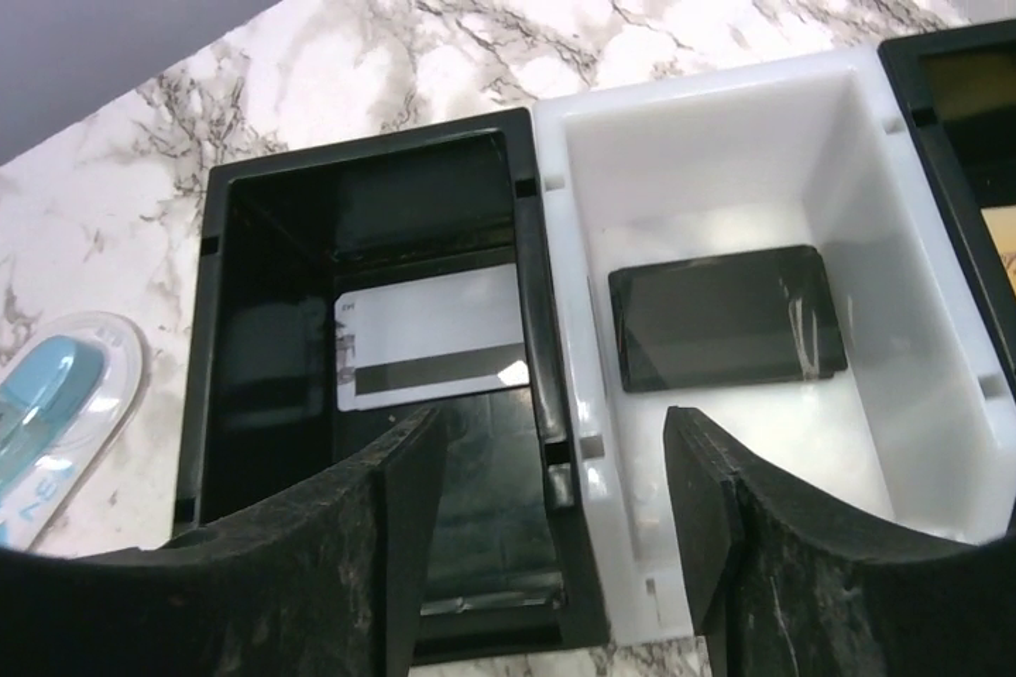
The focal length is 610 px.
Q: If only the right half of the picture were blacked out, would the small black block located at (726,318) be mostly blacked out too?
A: yes
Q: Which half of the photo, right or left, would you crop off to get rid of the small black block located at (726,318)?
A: right
